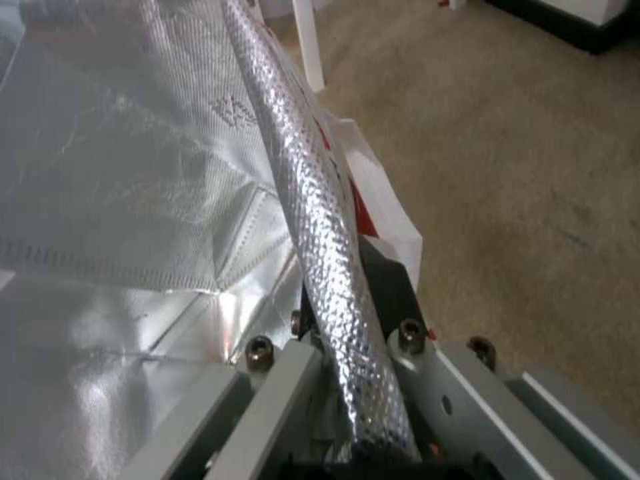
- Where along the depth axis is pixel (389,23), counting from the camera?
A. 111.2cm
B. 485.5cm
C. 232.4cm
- A
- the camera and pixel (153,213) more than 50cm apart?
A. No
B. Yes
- A
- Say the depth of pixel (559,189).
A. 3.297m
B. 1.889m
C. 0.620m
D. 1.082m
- C
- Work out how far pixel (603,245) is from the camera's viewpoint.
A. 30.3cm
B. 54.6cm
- B
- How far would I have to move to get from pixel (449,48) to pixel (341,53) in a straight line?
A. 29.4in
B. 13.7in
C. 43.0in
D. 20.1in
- B
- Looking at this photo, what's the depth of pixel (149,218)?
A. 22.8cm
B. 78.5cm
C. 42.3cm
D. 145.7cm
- A
